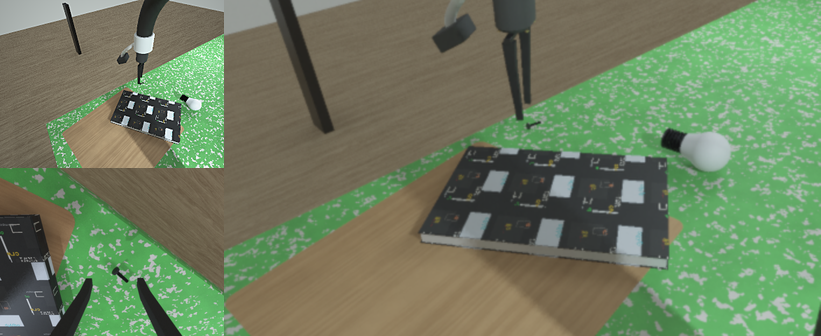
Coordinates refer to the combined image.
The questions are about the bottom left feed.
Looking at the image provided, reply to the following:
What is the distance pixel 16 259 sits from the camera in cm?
12.5

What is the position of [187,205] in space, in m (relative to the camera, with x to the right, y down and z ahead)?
(0.571, -0.351, 0.963)

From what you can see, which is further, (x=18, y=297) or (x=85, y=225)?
(x=18, y=297)

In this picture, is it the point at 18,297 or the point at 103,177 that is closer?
the point at 18,297

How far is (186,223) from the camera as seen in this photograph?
102.2cm

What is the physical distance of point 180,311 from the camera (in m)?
0.17

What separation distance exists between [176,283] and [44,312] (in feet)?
0.54

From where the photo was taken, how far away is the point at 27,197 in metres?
0.11

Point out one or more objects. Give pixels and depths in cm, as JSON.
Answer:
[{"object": "bolt", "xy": [116, 271], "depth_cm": 13.6}]

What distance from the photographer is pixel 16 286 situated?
0.14m

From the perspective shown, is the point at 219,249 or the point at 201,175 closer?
the point at 201,175

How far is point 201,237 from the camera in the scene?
1.07 metres

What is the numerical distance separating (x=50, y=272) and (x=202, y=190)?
3.810 ft

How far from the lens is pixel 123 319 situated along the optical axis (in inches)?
7.16

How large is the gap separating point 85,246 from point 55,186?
0.06m

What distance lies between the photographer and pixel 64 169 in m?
0.87

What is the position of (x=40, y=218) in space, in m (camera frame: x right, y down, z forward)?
(-0.068, -0.032, 0.121)

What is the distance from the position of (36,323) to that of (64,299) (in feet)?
0.16
